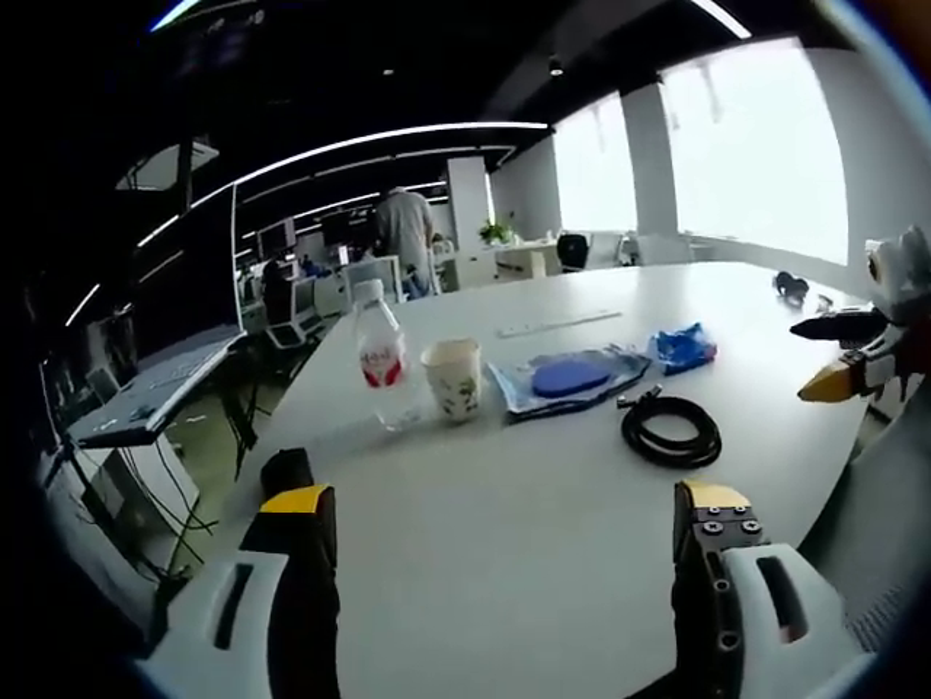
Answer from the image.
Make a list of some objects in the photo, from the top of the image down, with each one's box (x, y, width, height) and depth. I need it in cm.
- green potted plant: [479, 220, 33, 25], 359.7 cm
- black office chair: [556, 233, 33, 39], 250.2 cm
- clear plastic bottle: [353, 280, 66, 151], 31.5 cm
- black office chair: [263, 280, 31, 46], 216.2 cm
- white ruler: [496, 310, 127, 29], 63.0 cm
- blue plastic wrapper: [649, 322, 68, 54], 42.7 cm
- paper cup: [422, 339, 60, 83], 32.6 cm
- blue plastic wrapper: [487, 345, 165, 77], 40.7 cm
- blue oval object: [531, 360, 80, 39], 40.5 cm
- black coiled cable: [617, 386, 105, 83], 23.9 cm

